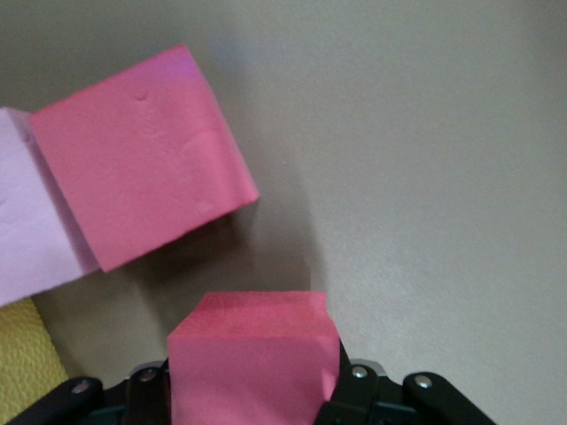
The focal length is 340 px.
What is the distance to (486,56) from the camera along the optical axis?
0.181m

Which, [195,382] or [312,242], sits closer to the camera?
[195,382]

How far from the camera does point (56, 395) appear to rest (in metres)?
0.102

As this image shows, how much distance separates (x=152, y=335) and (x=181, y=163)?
4.35 inches

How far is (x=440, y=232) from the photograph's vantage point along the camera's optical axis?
0.186m

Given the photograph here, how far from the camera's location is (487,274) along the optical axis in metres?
0.188

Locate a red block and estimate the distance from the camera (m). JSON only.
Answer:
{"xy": [253, 358], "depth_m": 0.116}

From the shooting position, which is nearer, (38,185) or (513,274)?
(38,185)

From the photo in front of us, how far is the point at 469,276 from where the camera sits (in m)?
0.188

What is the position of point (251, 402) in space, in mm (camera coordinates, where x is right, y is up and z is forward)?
(-12, -65, 117)

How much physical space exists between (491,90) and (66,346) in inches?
10.43

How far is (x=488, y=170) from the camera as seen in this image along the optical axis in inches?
7.28

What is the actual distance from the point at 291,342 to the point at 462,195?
12.9 centimetres

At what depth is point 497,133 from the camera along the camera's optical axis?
0.184 metres

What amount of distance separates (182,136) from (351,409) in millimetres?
97

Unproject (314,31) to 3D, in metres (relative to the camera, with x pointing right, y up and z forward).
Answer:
(0.015, 0.094, 0.176)

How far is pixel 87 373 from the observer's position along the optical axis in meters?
0.182

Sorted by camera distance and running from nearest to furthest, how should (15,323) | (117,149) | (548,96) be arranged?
(117,149) < (15,323) < (548,96)
